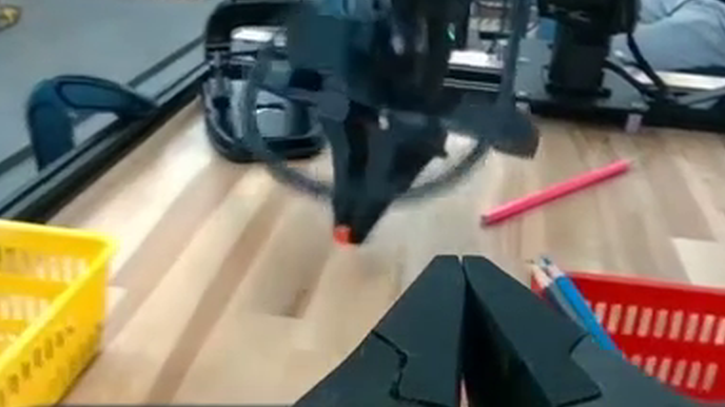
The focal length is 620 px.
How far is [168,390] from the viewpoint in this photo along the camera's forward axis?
0.292 metres

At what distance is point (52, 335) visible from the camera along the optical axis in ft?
0.868

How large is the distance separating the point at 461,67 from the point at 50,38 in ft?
11.543

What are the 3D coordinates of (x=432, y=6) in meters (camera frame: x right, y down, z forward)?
(0.036, -0.100, 0.307)

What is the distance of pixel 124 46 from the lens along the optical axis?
343.7 cm

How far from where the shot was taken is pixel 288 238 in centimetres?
40.0

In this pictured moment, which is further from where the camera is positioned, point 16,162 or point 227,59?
point 16,162

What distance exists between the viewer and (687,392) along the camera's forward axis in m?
0.283

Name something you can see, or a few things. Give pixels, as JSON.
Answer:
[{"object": "orange eraser", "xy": [343, 232]}]

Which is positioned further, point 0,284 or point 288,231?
point 288,231

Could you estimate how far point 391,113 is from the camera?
32.0cm

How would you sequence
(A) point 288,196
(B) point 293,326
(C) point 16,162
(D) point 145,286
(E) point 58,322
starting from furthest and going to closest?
(C) point 16,162 → (A) point 288,196 → (D) point 145,286 → (B) point 293,326 → (E) point 58,322

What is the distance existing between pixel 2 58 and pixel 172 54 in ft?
2.680

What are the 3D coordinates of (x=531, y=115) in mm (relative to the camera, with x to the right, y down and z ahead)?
(165, -86, 585)

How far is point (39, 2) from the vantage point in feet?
13.600

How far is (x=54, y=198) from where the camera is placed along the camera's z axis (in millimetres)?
417

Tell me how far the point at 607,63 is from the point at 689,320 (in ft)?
1.204

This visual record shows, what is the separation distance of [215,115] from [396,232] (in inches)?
8.46
